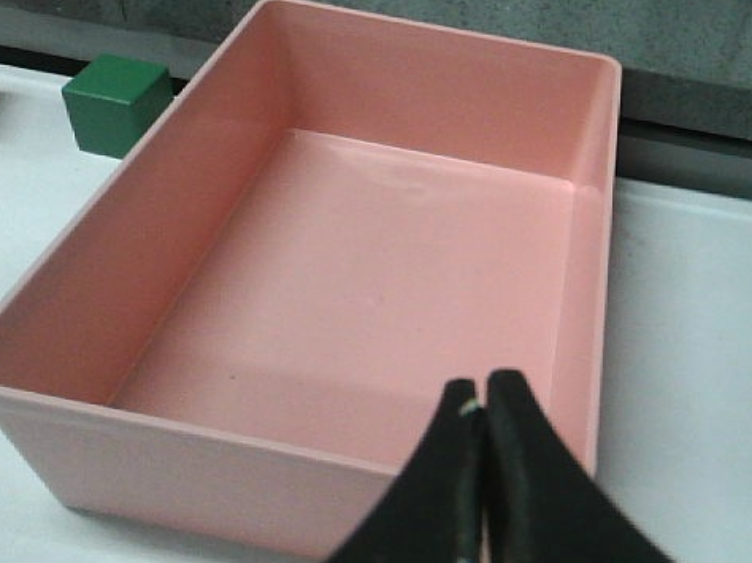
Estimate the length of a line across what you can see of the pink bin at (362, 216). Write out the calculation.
Actual size ≈ 24.0 cm
Edge pixels: (64, 234), (602, 332)
Size in the image = √((602 − 64)² + (332 − 234)²) = 547 px
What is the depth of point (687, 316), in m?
0.49
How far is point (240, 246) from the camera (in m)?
0.48
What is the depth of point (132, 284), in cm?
39.8
